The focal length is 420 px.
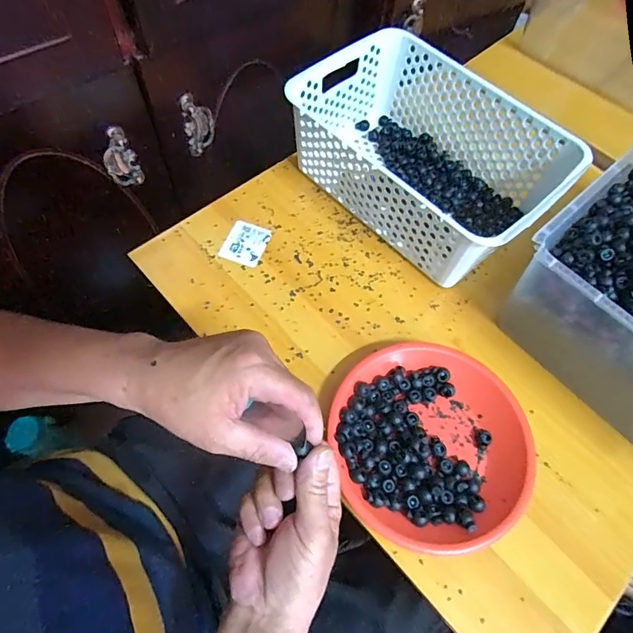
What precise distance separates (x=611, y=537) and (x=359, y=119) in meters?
0.588

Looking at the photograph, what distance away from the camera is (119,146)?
0.517 m

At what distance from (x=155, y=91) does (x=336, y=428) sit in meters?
0.455

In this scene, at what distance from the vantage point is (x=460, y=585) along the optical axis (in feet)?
1.214

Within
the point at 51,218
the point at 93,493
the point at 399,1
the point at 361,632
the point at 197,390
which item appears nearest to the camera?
the point at 197,390

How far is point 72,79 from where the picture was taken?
433mm

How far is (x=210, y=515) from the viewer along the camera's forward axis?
434 mm

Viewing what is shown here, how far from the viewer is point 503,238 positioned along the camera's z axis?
1.351 feet

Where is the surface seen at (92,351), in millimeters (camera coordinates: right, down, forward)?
(-153, 24, 284)

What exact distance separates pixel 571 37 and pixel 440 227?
736mm

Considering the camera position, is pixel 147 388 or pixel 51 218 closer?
pixel 147 388

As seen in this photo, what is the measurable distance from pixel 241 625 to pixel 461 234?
1.226 feet

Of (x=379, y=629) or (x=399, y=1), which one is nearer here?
(x=379, y=629)

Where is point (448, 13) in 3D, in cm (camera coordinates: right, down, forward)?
(22.0, -50.5, 72.3)

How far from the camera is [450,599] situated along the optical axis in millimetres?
364

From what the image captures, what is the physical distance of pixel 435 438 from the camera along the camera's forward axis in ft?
1.385

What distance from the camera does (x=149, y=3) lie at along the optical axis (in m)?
0.439

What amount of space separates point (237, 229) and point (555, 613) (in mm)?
510

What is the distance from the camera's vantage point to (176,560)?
398 millimetres

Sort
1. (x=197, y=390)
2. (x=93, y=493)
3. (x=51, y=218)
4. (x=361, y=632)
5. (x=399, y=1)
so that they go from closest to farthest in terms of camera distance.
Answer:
(x=197, y=390) < (x=93, y=493) < (x=361, y=632) < (x=51, y=218) < (x=399, y=1)

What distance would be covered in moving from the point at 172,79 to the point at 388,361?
427 millimetres

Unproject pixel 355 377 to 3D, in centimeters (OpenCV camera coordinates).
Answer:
(4.0, 6.3, 43.0)

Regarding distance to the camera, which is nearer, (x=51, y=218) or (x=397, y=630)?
(x=397, y=630)
